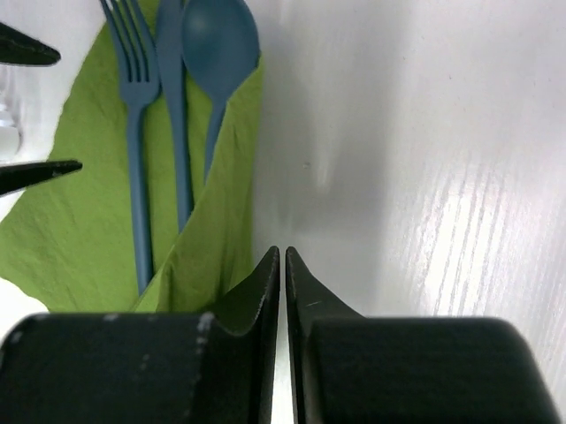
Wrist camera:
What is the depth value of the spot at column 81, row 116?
Estimated at 17.7 centimetres.
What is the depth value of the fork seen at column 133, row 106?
Estimated at 16.4 centimetres.
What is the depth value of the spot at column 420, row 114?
Estimated at 13.7 centimetres.
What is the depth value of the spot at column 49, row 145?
Estimated at 18.9 centimetres.
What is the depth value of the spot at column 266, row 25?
Estimated at 14.8 centimetres.
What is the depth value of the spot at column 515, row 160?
Estimated at 13.0 centimetres.
